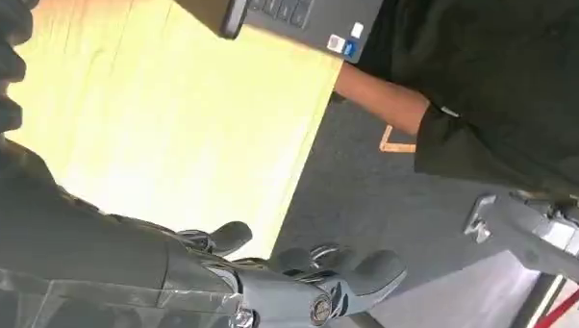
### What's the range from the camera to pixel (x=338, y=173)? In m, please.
About 1.88 m from the camera.

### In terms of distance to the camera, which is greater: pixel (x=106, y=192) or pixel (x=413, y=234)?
Pixel (x=413, y=234), by depth.

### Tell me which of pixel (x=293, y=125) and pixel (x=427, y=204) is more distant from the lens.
Probably pixel (x=427, y=204).

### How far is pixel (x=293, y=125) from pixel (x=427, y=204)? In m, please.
Looks like 2.36 m.

